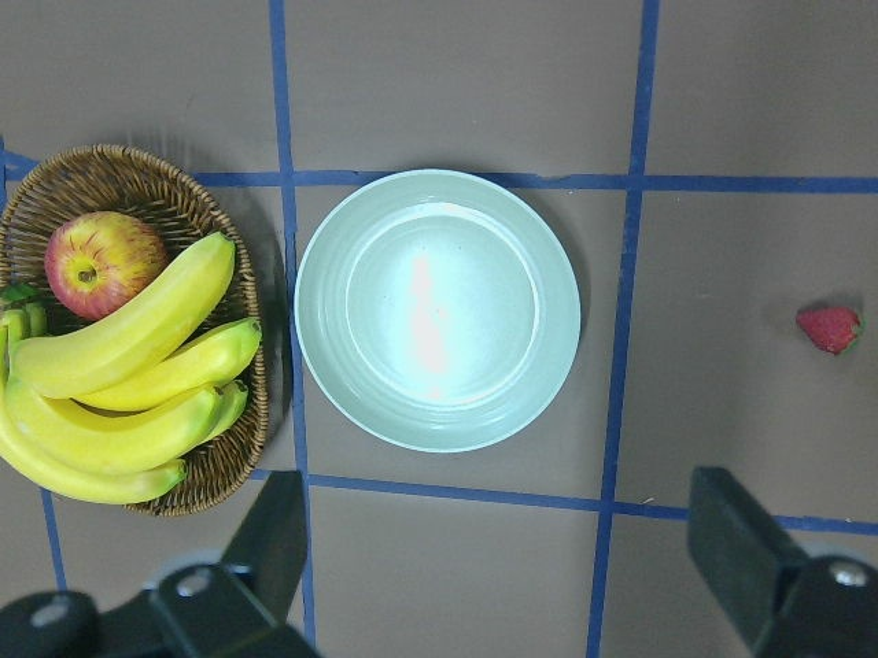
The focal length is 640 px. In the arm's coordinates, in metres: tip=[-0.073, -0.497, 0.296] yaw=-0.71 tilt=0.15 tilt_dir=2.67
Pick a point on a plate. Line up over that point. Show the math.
Plate: pixel (436, 305)
Going straight down, the gripper lands at: (536, 284)
Offset right in the image: about -0.069 m
Offset up in the image: about -0.017 m
Image right, in the arm's axes = (cos(yaw), sin(yaw)) = (cos(-0.71), sin(-0.71)) = (0.758, -0.652)
Image up, in the arm's axes = (-sin(yaw), cos(yaw)) = (0.652, 0.758)
Move = offset right * image right + offset up * image up = -0.069 * (0.758, -0.652) + (-0.017) * (0.652, 0.758) = (-0.063, 0.032) m
Target = tip + move = (-0.073, -0.497) + (-0.063, 0.032) = (-0.136, -0.465) m
Distance to move = sqrt((-0.063)^2 + 0.032^2) = 0.071 m
Lined up to begin with (within 0.02 m)? 0.071 >= 0.02, so no
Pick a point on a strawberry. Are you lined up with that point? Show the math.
Strawberry: pixel (833, 328)
Going straight down, the gripper lands at: (536, 284)
Offset right in the image: about 0.183 m
Offset up in the image: about -0.024 m
Image right, in the arm's axes = (cos(yaw), sin(yaw)) = (cos(-0.71), sin(-0.71)) = (0.758, -0.652)
Image up, in the arm's axes = (-sin(yaw), cos(yaw)) = (0.652, 0.758)
Move = offset right * image right + offset up * image up = 0.183 * (0.758, -0.652) + (-0.024) * (0.652, 0.758) = (0.123, -0.138) m
Target = tip + move = (-0.073, -0.497) + (0.123, -0.138) = (0.050, -0.635) m
Distance to move = sqrt(0.123^2 + (-0.138)^2) = 0.185 m
Lined up (within 0.02 m)? 0.185 >= 0.02, so no
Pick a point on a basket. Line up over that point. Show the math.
Basket: pixel (102, 177)
Going straight down, the gripper lands at: (536, 284)
Offset right in the image: about -0.304 m
Offset up in the image: about 0.075 m
Image right, in the arm's axes = (cos(yaw), sin(yaw)) = (cos(-0.71), sin(-0.71)) = (0.758, -0.652)
Image up, in the arm's axes = (-sin(yaw), cos(yaw)) = (0.652, 0.758)
Move = offset right * image right + offset up * image up = -0.304 * (0.758, -0.652) + 0.075 * (0.652, 0.758) = (-0.182, 0.255) m
Target = tip + move = (-0.073, -0.497) + (-0.182, 0.255) = (-0.255, -0.242) m
Distance to move = sqrt((-0.182)^2 + 0.255^2) = 0.313 m
Lined up to begin with (within 0.02 m)? 0.313 >= 0.02, so no
